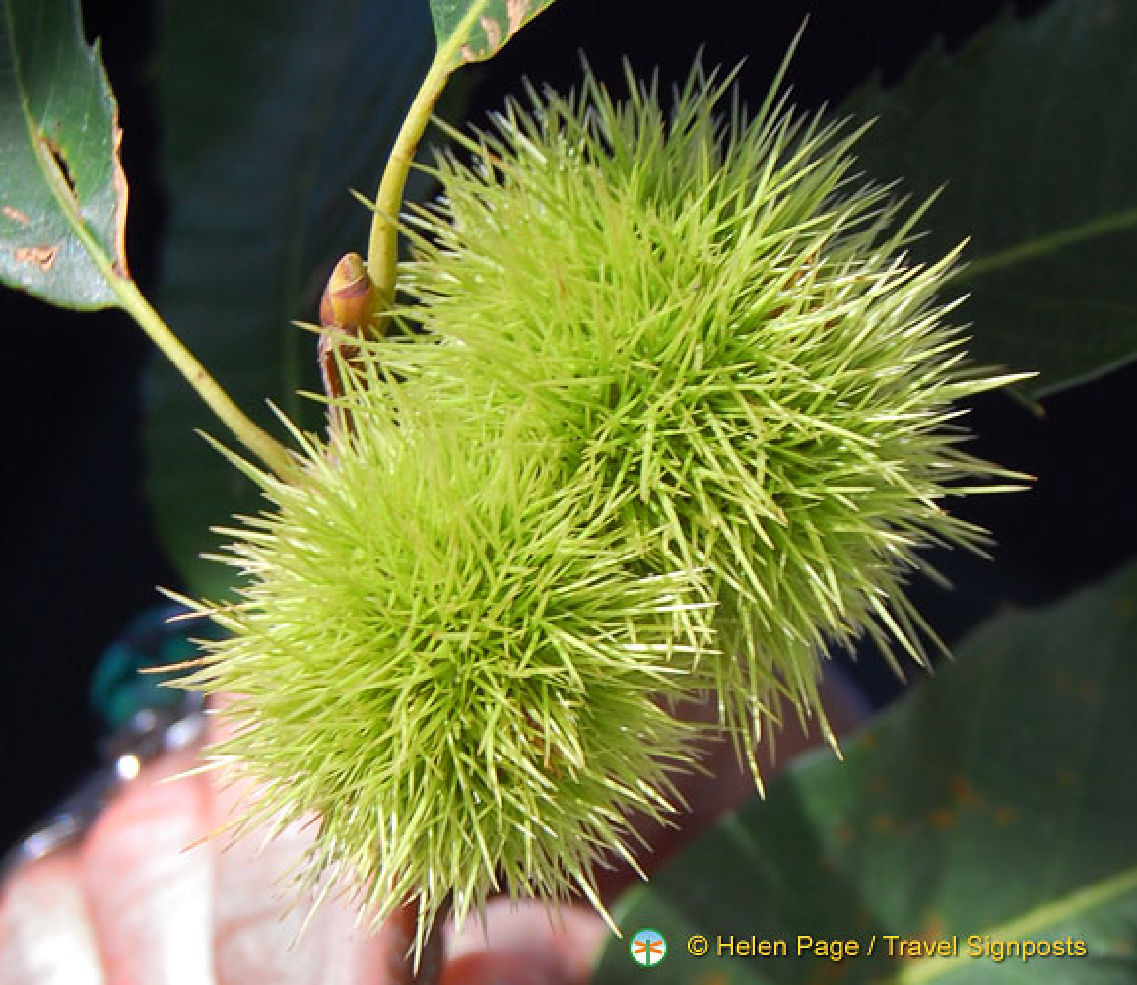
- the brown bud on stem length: 0.017 m
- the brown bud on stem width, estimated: 0.005 m
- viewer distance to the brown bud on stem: 0.170 m
